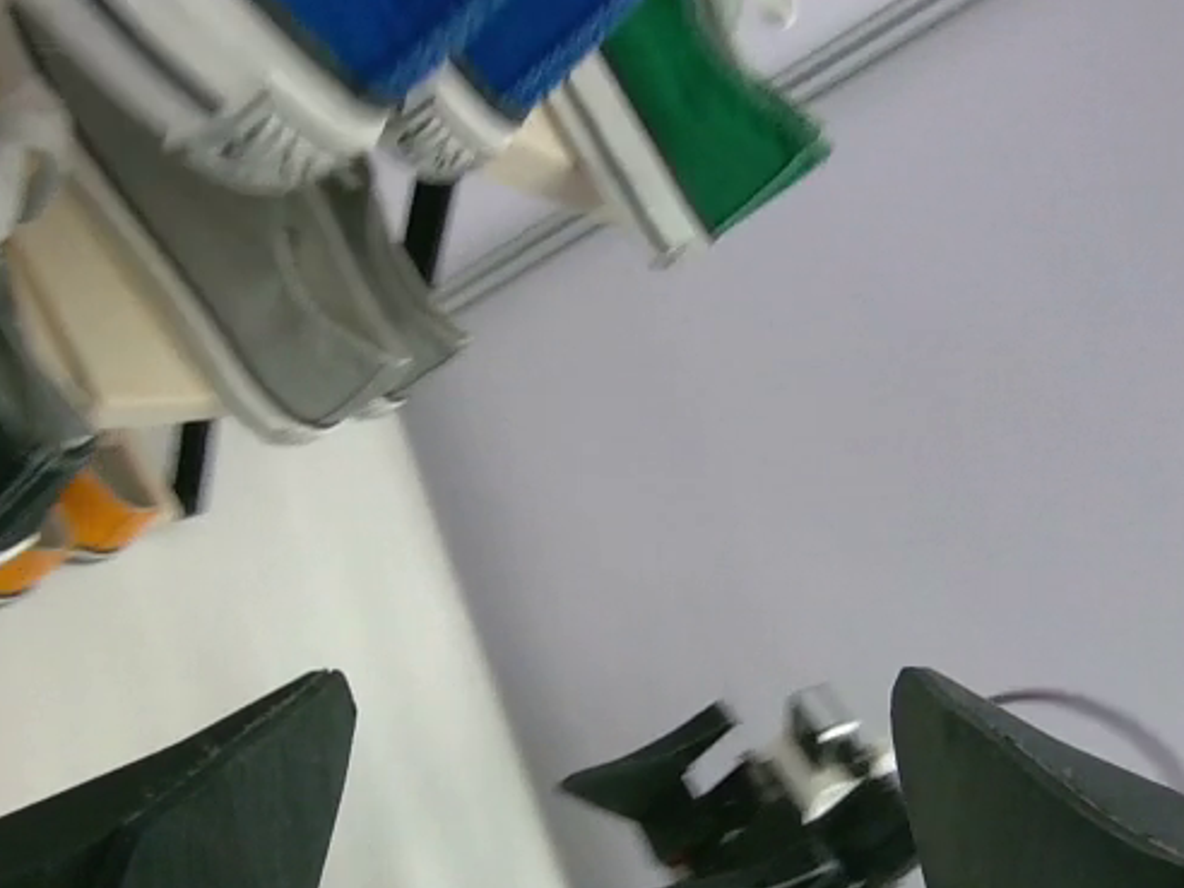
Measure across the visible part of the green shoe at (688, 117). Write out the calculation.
Physical size ≈ 6.7 cm
Opposite edges: (602, 190), (747, 68)
Size in pixels = √((747 - 602)² + (190 - 68)²) = 189 px
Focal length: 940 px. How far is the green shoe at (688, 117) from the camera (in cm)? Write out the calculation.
Depth = focal length × physical size / size in pixels = 940 × 6.7 / 189 = 33.3 cm
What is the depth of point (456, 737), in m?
0.880
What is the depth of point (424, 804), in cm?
80.7
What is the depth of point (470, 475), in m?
1.041
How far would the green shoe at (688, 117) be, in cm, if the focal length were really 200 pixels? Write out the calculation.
Depth = focal length × physical size / size in pixels = 200 × 6.7 / 189 = 7.1 cm
